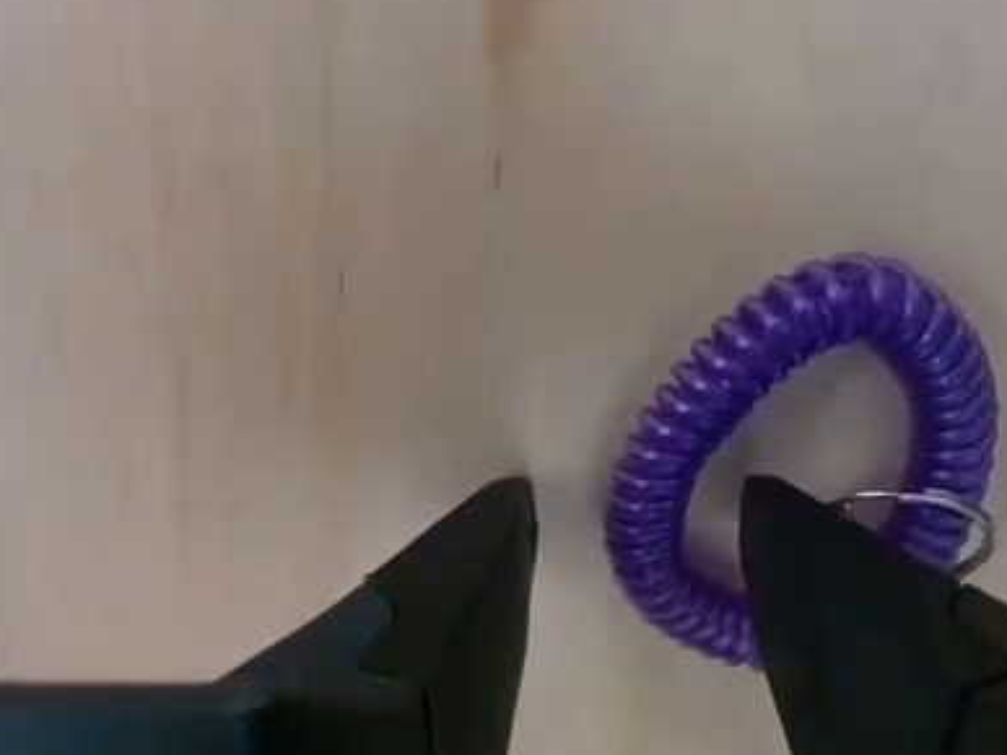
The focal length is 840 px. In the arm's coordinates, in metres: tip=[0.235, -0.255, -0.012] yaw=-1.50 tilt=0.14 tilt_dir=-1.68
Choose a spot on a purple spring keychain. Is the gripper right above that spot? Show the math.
Purple spring keychain: pixel (805, 450)
Where the gripper would land: (650, 520)
Error right in the picture ≈ 0.016 m
Error up in the picture ≈ 0.014 m
Picture right, in the arm's axes = (cos(yaw), sin(yaw)) = (cos(-1.50), sin(-1.50)) = (0.071, -0.997)
Picture up, in the arm's axes = (-sin(yaw), cos(yaw)) = (0.997, 0.071)
Move = error right × picture right + error up × picture up = 0.016 × (0.071, -0.997) + 0.014 × (0.997, 0.071) = (0.015, -0.015) m
Target = tip + move = (0.235, -0.255) + (0.015, -0.015) = (0.250, -0.270) m
Length of the move = √(0.015² + (-0.015)²) = 0.021 m
Lined up (within 0.02 m)? 0.021 ≥ 0.02, so no
